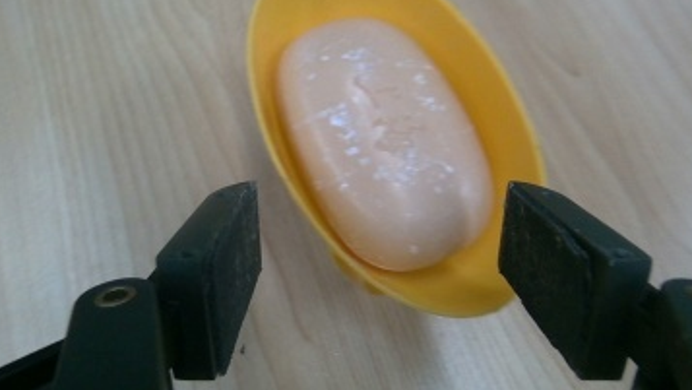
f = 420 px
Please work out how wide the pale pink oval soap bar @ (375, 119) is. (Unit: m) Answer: Close to 0.054 meters.
